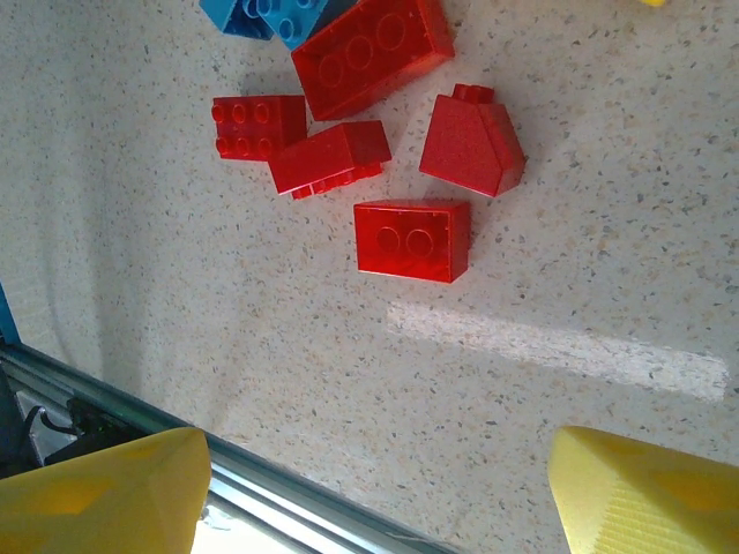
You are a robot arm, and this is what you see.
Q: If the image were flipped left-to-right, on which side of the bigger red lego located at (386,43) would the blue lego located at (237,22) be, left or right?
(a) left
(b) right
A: b
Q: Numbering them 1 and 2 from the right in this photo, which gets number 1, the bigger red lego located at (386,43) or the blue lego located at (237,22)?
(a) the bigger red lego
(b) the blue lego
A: a
